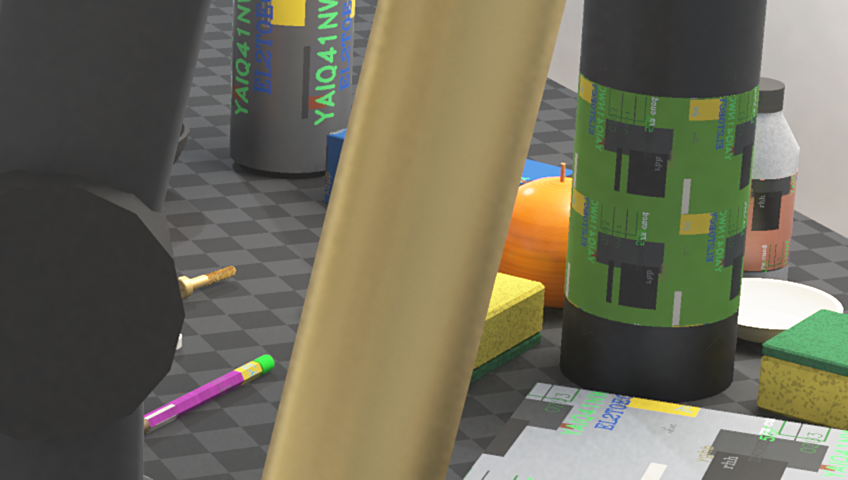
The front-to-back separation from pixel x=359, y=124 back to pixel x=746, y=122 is 0.61 m.
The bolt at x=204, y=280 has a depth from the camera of 1.39 m.
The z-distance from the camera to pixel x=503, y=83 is 0.62 m.
